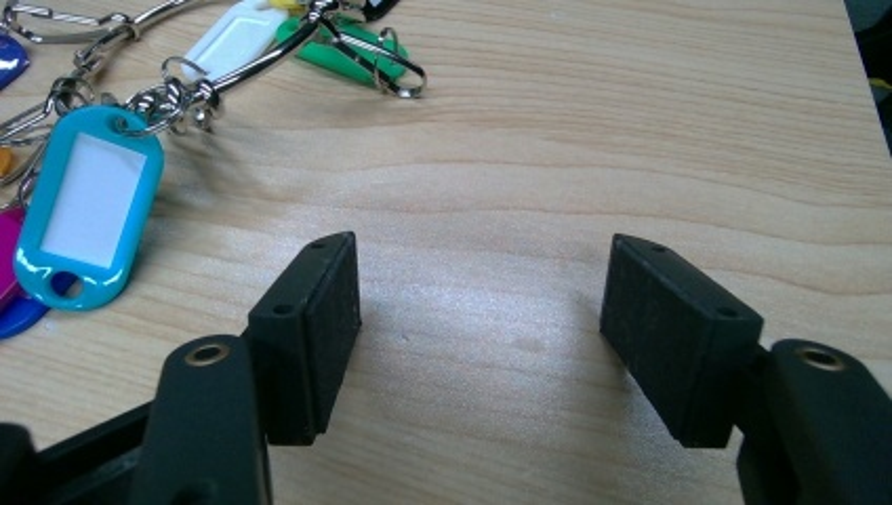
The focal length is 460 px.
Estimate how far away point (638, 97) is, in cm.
14.5
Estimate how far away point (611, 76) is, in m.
0.150
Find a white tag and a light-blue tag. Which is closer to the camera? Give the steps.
White tag: pixel (234, 38), depth ≈ 15.4 cm
Light-blue tag: pixel (89, 205), depth ≈ 10.4 cm
Depths: 10.4 < 15.4
Closer to the camera: light-blue tag
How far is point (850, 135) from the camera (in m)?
0.138
